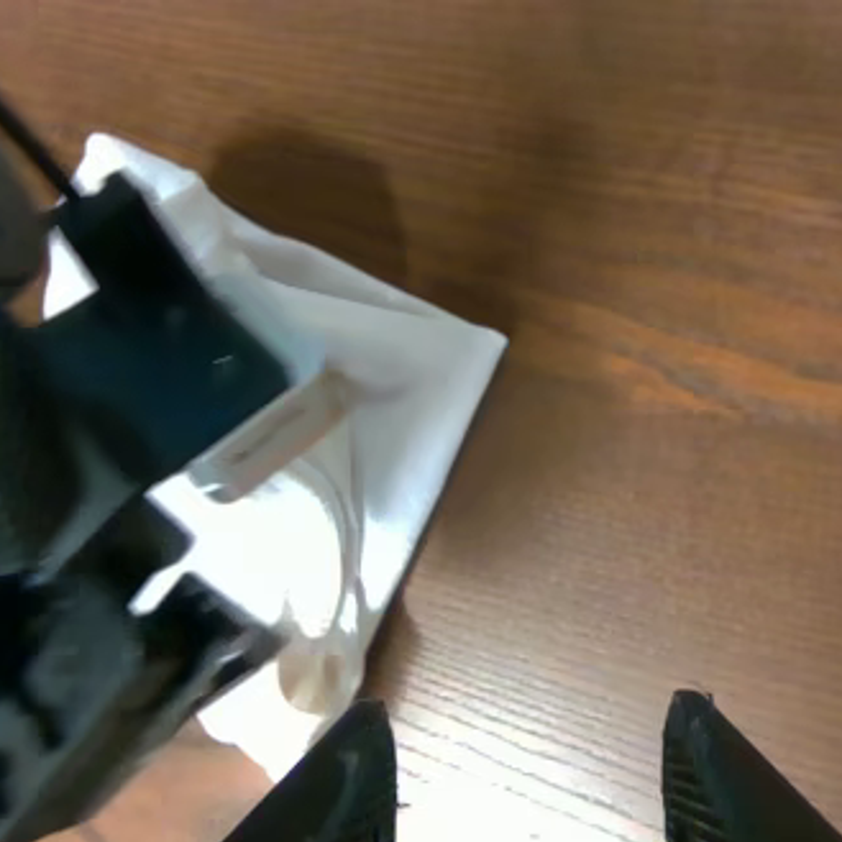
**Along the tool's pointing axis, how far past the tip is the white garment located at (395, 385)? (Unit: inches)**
10.1

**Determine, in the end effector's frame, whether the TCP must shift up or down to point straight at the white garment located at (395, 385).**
down

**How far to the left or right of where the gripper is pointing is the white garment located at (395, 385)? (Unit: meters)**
0.055 left

